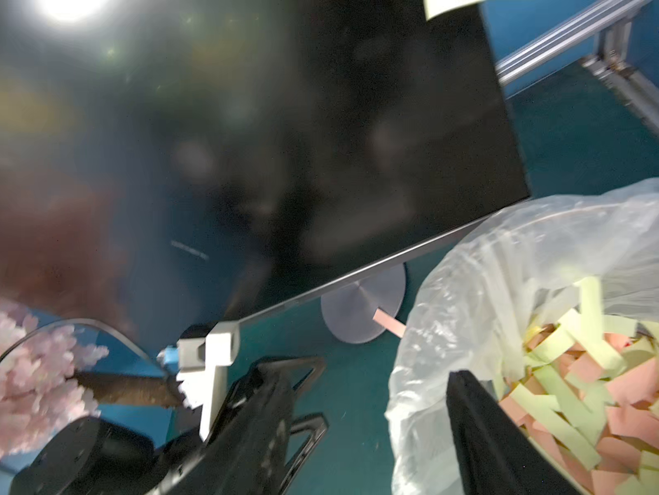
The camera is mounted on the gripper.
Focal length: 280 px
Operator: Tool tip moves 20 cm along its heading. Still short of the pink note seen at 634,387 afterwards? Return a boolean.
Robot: false
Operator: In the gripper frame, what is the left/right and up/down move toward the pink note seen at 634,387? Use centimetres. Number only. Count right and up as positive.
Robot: [23.7, -13.4]
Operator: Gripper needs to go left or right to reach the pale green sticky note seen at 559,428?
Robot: right
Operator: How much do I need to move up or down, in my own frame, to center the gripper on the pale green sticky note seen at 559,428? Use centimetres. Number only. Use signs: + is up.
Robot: -17.7
